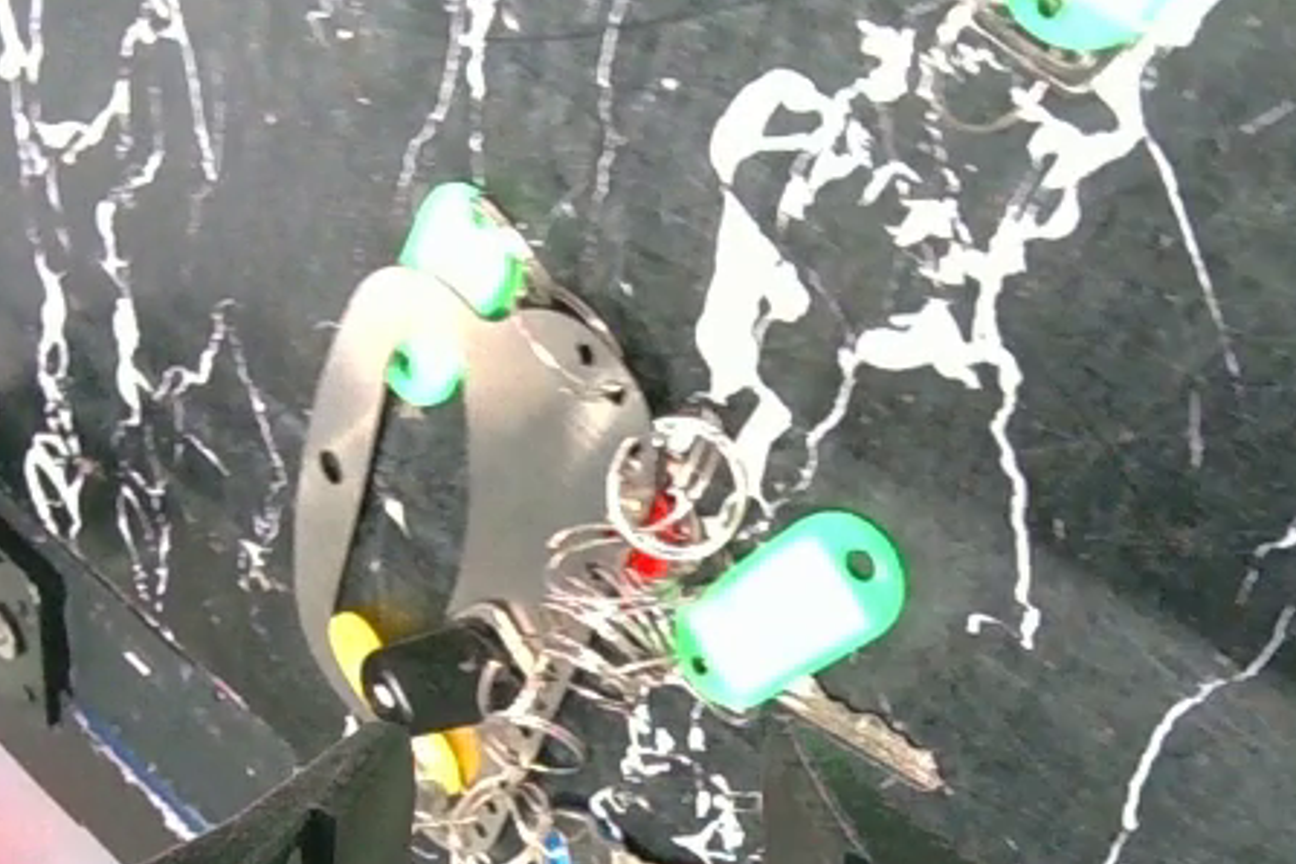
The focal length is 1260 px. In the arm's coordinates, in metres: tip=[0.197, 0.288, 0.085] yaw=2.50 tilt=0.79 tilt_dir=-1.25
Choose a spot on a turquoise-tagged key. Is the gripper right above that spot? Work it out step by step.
Turquoise-tagged key: pixel (810, 595)
Where the gripper would land: (872, 562)
Gap right in the picture: about -0.010 m
Gap up in the picture: about -0.009 m
Picture right, in the arm's axes = (cos(yaw), sin(yaw)) = (cos(2.50), sin(2.50)) = (-0.801, 0.598)
Picture up, in the arm's axes = (-sin(yaw), cos(yaw)) = (-0.598, -0.801)
Move = gap right * picture right + gap up * picture up = -0.010 * (-0.801, 0.598) + (-0.009) * (-0.598, -0.801) = (0.013, 0.001) m
New position = tip + move = (0.197, 0.288) + (0.013, 0.001) = (0.210, 0.289) m
Length of the move = sqrt(0.013^2 + 0.001^2) = 0.013 m
Lined up (within 0.02 m)? 0.013 < 0.02, so yes
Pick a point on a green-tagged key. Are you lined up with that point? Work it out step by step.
Green-tagged key: pixel (468, 253)
Where the gripper would land: (872, 562)
Gap right in the picture: about -0.083 m
Gap up in the picture: about 0.038 m
Picture right, in the arm's axes = (cos(yaw), sin(yaw)) = (cos(2.50), sin(2.50)) = (-0.801, 0.598)
Picture up, in the arm's axes = (-sin(yaw), cos(yaw)) = (-0.598, -0.801)
Move = gap right * picture right + gap up * picture up = -0.083 * (-0.801, 0.598) + 0.038 * (-0.598, -0.801) = (0.044, -0.080) m
New position = tip + move = (0.197, 0.288) + (0.044, -0.080) = (0.241, 0.208) m
Length of the move = sqrt(0.044^2 + (-0.080)^2) = 0.091 m
Lined up (within 0.02 m)? 0.091 >= 0.02, so no
